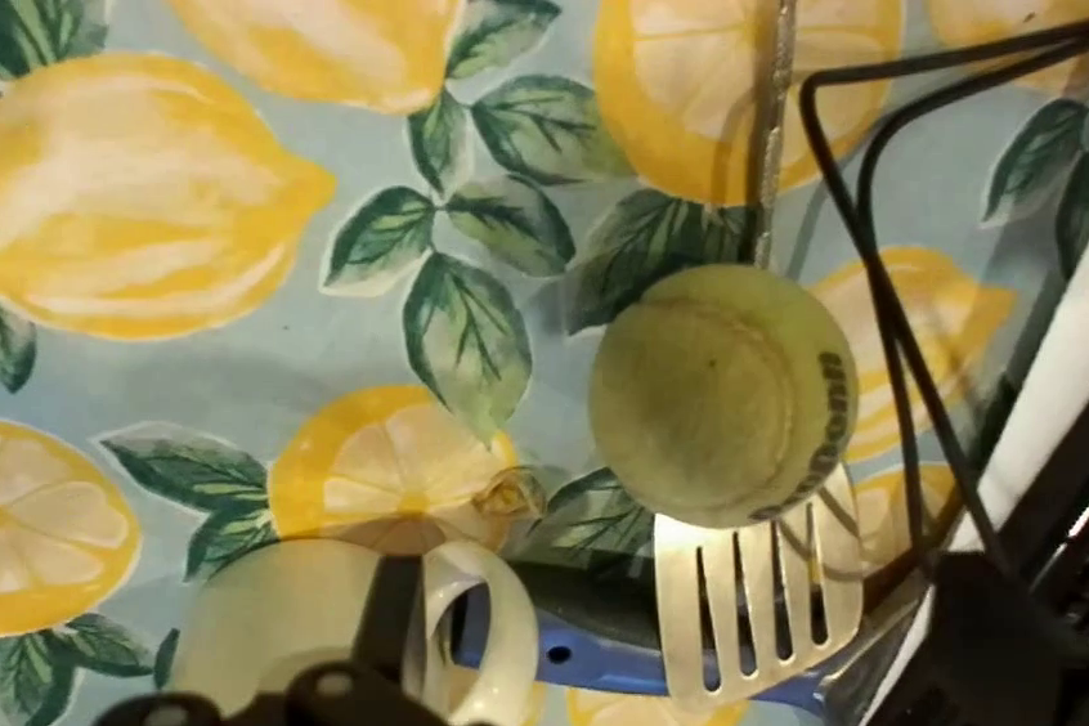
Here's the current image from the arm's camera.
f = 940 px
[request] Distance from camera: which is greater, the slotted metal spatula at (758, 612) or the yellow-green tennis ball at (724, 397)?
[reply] It would be the slotted metal spatula.
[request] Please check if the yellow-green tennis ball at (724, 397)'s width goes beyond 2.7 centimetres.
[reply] yes
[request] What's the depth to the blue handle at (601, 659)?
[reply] About 28.5 centimetres from the camera.
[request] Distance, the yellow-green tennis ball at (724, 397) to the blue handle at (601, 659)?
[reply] The distance is about 10.9 centimetres.
